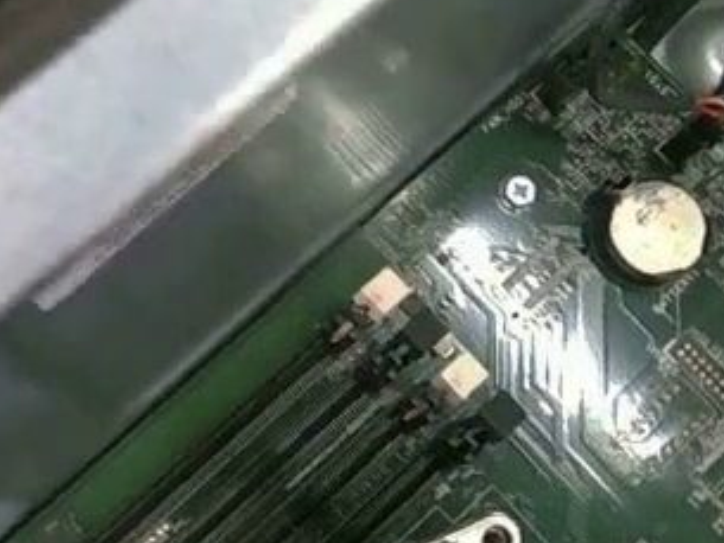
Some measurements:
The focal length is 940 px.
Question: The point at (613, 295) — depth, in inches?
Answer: 7.9 inches

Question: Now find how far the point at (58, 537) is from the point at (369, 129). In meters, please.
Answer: 0.100 meters

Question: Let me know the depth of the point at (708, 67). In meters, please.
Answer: 0.232 meters

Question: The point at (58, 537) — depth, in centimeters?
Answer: 17.2 centimeters

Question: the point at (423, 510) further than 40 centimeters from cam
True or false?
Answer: false

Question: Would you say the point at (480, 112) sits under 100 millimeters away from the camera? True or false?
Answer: false

